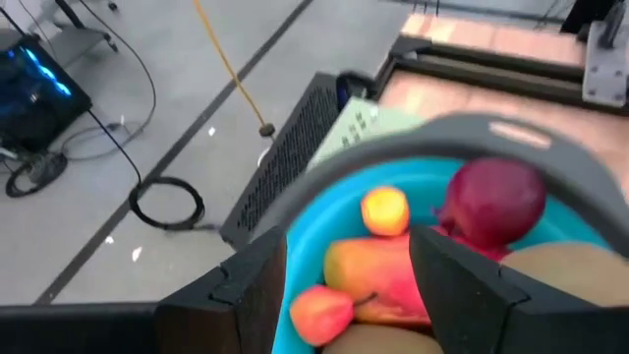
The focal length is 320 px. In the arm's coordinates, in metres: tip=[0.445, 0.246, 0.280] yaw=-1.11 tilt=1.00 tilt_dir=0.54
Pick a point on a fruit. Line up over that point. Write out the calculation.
Fruit: at (321, 308)
Spot straight below the gripper: (354, 301)
Offset right in the picture: about -0.017 m
Offset up in the picture: about -0.004 m
Picture right, in the arm's axes = (cos(yaw), sin(yaw)) = (cos(-1.11), sin(-1.11)) = (0.445, -0.896)
Picture up, in the arm's axes = (-sin(yaw), cos(yaw)) = (0.896, 0.445)
Move = offset right * picture right + offset up * picture up = -0.017 * (0.445, -0.896) + (-0.004) * (0.896, 0.445) = (-0.011, 0.013) m
Target = tip + move = (0.445, 0.246) + (-0.011, 0.013) = (0.434, 0.259) m
Distance to move = sqrt((-0.011)^2 + 0.013^2) = 0.017 m
Lined up before the move (within 0.02 m)? 0.017 < 0.02, so yes
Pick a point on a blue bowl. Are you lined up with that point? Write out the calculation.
Blue bowl: at (326, 220)
Spot straight below the gripper: (354, 301)
Offset right in the picture: about -0.014 m
Offset up in the picture: about 0.050 m
Picture right, in the arm's axes = (cos(yaw), sin(yaw)) = (cos(-1.11), sin(-1.11)) = (0.445, -0.896)
Picture up, in the arm's axes = (-sin(yaw), cos(yaw)) = (0.896, 0.445)
Move = offset right * picture right + offset up * picture up = -0.014 * (0.445, -0.896) + 0.050 * (0.896, 0.445) = (0.039, 0.035) m
Target = tip + move = (0.445, 0.246) + (0.039, 0.035) = (0.484, 0.281) m
Distance to move = sqrt(0.039^2 + 0.035^2) = 0.052 m
Lined up (within 0.02 m)? 0.052 >= 0.02, so no
